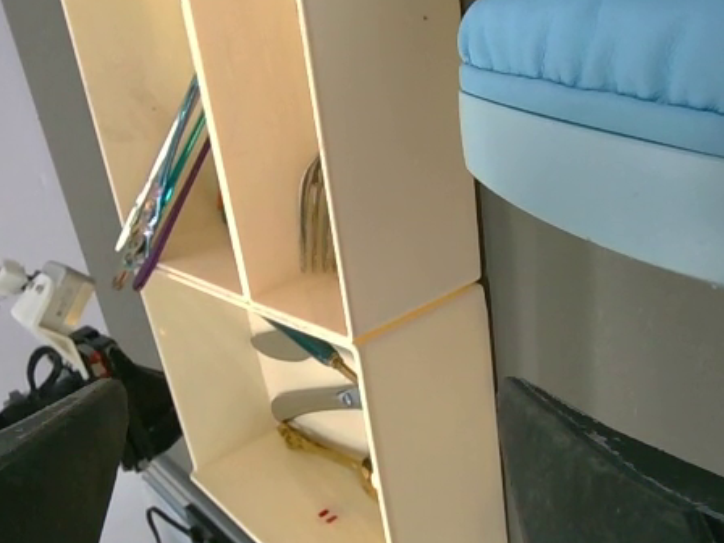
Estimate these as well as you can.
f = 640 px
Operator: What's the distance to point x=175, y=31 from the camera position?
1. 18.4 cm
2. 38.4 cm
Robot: 2.
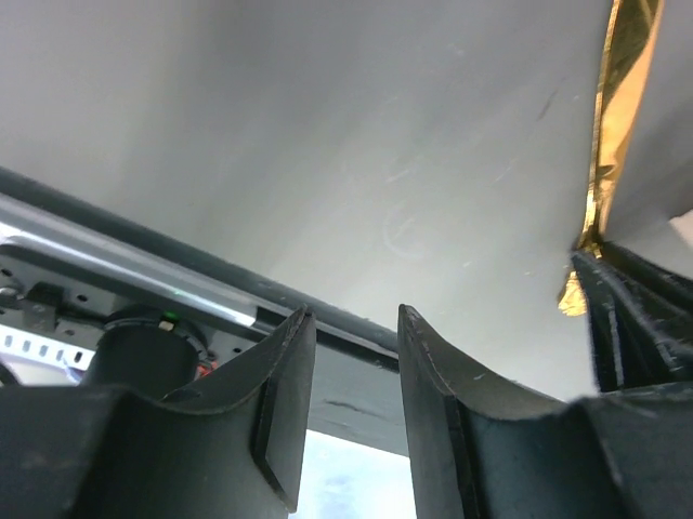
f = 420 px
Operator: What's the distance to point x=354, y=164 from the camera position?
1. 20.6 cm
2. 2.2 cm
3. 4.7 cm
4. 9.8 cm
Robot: 1.
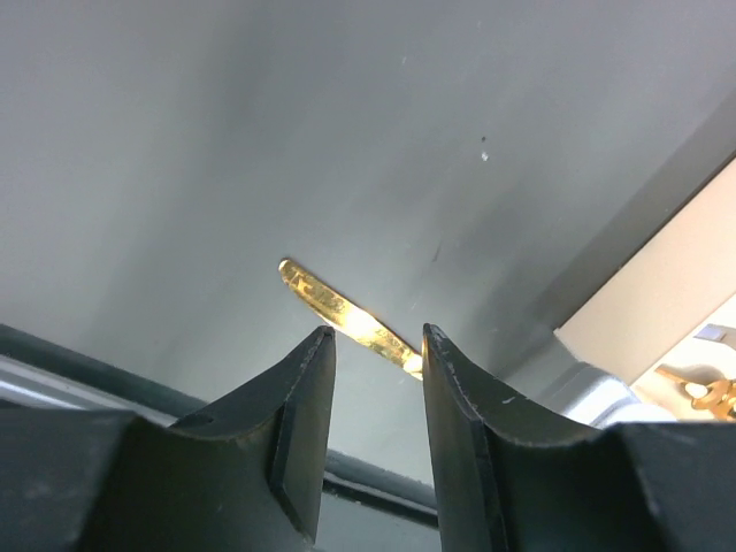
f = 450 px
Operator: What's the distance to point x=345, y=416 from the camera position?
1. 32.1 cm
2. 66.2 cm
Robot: 1.
